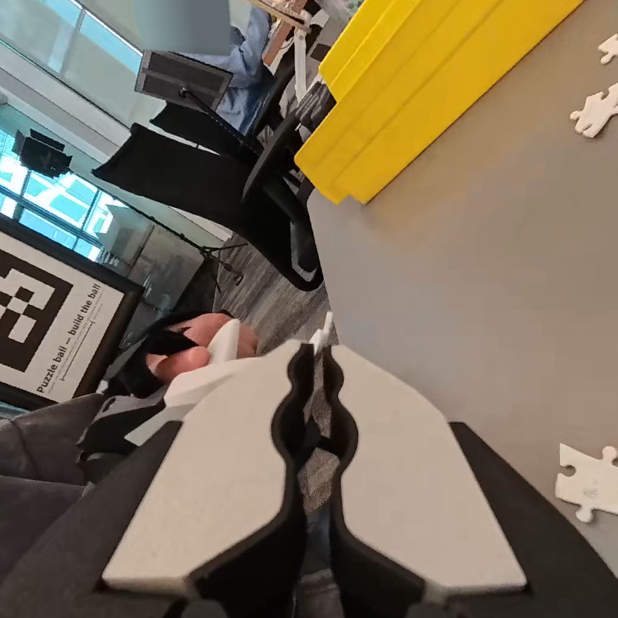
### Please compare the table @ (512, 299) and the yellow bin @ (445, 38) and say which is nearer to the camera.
The table.

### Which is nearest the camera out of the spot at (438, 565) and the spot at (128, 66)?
The spot at (438, 565).

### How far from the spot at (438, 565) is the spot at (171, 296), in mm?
~4677 millimeters.

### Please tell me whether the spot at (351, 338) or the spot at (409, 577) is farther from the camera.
The spot at (351, 338).

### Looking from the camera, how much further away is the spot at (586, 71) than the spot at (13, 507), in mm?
~48 millimeters.

